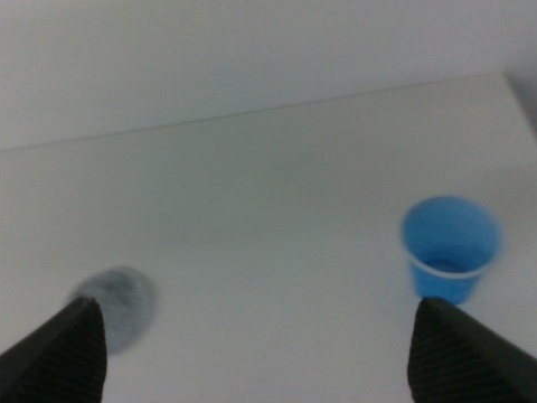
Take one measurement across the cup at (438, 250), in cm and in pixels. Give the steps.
Real size ≈ 7.0 cm
Edge pixels: (406, 250), (499, 250)
Size in pixels = 499 − 406 = 93 px
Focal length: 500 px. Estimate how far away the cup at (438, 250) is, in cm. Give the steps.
Distance = focal length × real size ÷ size in pixels = 500 × 7.0 ÷ 93 = 37.6 cm
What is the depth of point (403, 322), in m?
0.417
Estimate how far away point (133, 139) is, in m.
0.639
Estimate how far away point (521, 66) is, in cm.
56.2
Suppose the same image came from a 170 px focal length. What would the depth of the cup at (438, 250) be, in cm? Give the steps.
Distance = focal length × real size ÷ size in pixels = 170 × 7.0 ÷ 93 = 12.8 cm
